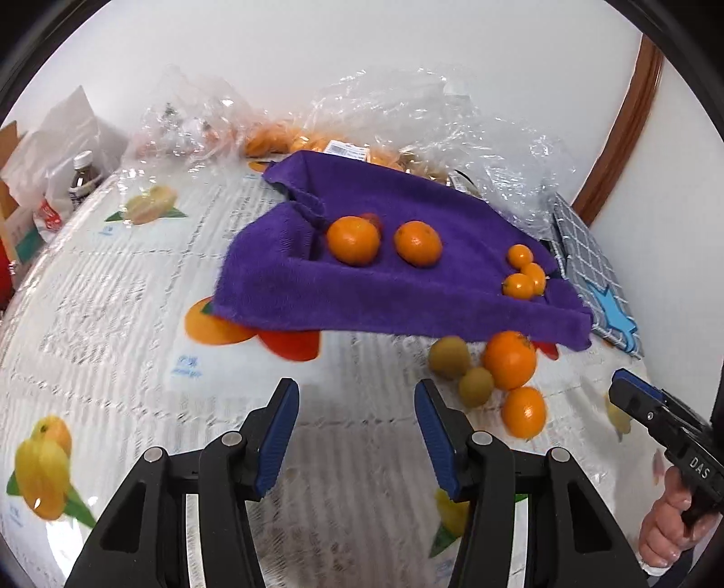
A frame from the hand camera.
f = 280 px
What distance is pixel (392, 164) from the camera at (centimetres)? Just the number.
35.1
Let me know the depth of pixel (256, 164). In centimetres, please. Just the number.
29.7
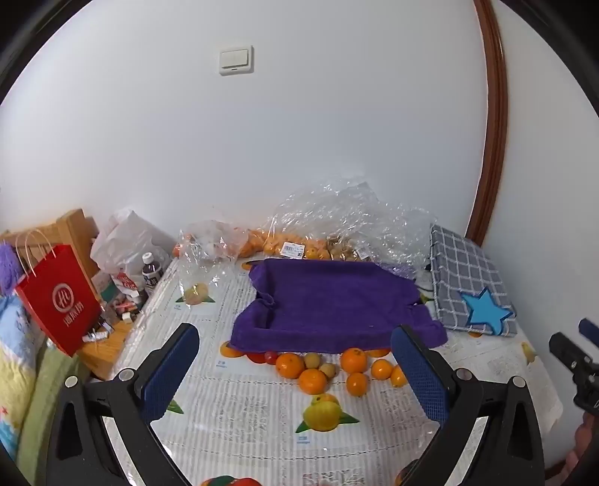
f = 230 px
What distance is pixel (368, 199) from the camera at (centimetres)? Just the number.
58.8
Let me know the depth of pixel (454, 357). In centimetres, please. Just the number.
32.9
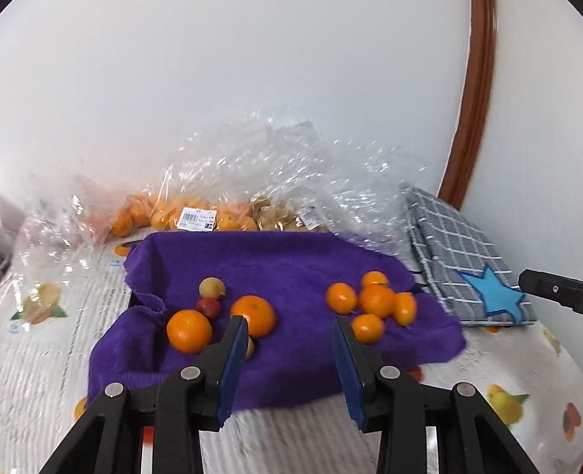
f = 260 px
What distance is pixel (353, 126) from the camera at (centimetres)? Just the number.
51.2
Let me know the depth of pixel (95, 326). In centimetres, please. Just the number.
20.0
